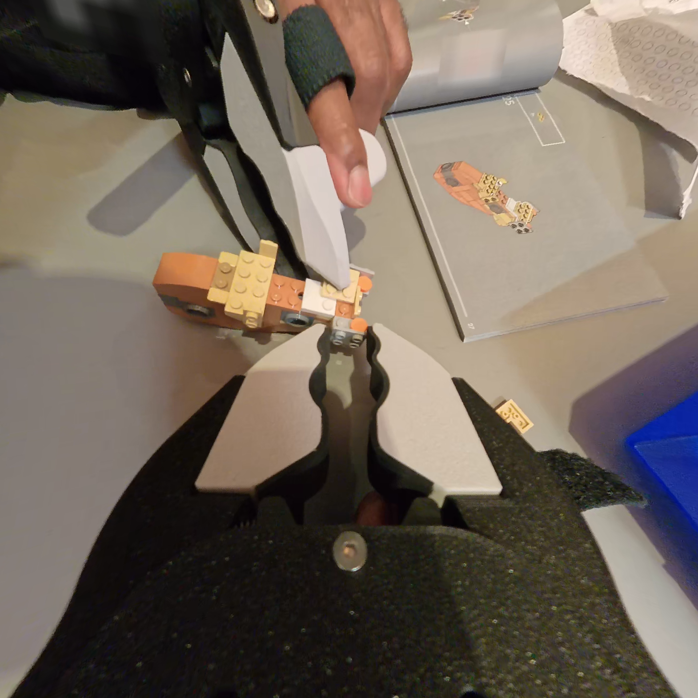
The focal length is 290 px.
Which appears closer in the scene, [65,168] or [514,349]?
[514,349]

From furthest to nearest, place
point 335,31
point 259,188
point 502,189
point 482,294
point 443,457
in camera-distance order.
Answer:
1. point 502,189
2. point 482,294
3. point 259,188
4. point 335,31
5. point 443,457

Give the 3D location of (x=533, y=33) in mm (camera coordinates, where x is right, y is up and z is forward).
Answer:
(125, 214, 199)

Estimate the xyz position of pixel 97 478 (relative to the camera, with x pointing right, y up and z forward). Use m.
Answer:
(-0.123, -0.064, 0.144)

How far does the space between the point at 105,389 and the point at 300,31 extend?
0.598 feet

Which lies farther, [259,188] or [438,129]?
[438,129]

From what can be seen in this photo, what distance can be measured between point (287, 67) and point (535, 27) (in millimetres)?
210

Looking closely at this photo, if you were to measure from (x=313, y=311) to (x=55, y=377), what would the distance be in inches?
5.88

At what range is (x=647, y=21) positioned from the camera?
0.209 metres

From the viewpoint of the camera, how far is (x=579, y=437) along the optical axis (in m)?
0.149

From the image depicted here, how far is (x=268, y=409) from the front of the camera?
0.082 meters

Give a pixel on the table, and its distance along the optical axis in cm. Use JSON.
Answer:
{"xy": [94, 396], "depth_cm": 15.7}

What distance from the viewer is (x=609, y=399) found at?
6.12 inches

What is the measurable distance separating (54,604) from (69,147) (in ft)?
0.937

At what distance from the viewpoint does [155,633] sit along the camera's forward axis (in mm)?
41

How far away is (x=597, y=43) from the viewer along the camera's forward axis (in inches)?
9.26

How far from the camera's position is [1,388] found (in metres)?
0.158

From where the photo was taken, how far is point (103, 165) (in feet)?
0.690
